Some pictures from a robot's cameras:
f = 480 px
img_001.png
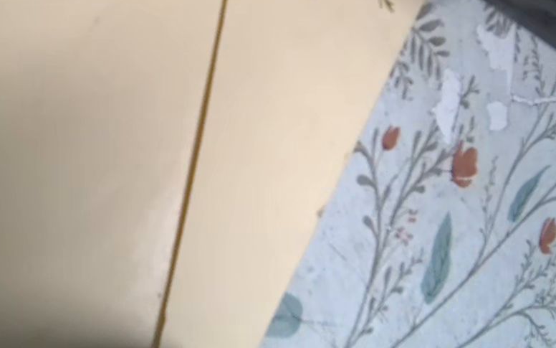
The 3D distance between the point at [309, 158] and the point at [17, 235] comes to 62 millimetres.
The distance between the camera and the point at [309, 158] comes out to 109 millimetres.
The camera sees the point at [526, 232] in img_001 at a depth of 176 millimetres.
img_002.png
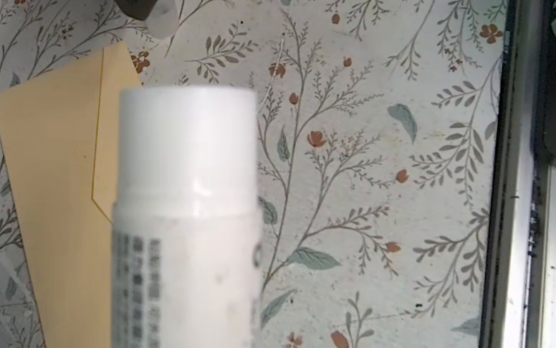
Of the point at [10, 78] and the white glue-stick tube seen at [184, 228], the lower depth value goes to the white glue-stick tube seen at [184, 228].
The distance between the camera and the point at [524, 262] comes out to 316 millimetres.
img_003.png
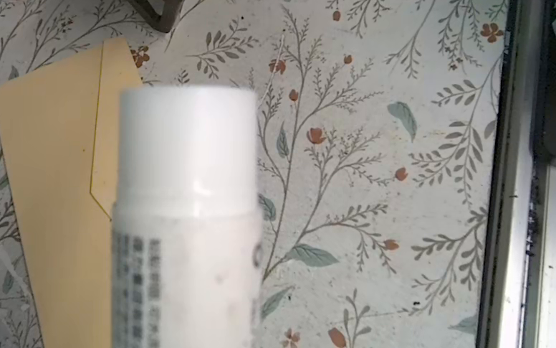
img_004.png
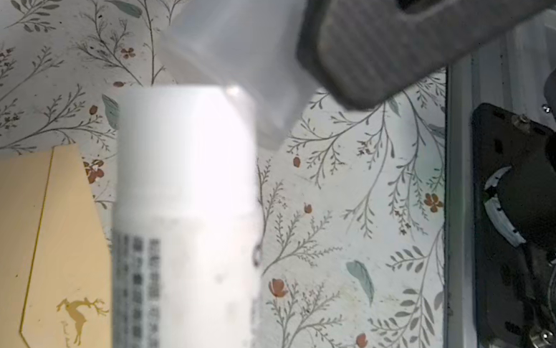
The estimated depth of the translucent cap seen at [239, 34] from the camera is 71 millimetres.
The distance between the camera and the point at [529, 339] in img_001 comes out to 190 millimetres.
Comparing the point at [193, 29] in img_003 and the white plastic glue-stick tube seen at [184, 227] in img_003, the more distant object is the point at [193, 29] in img_003.
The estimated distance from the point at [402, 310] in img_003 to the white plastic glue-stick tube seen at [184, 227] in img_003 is 255 millimetres.
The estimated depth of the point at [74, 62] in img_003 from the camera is 340 millimetres.
